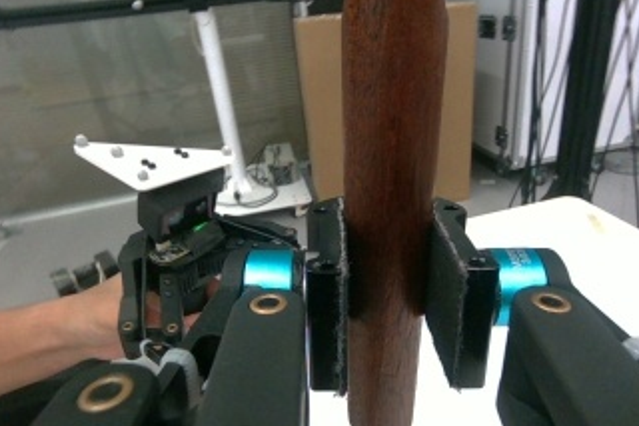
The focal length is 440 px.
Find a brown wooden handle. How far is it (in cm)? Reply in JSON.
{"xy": [394, 179], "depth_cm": 8.3}
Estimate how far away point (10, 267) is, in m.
2.110
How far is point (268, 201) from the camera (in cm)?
225.4
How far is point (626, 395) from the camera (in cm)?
5.0
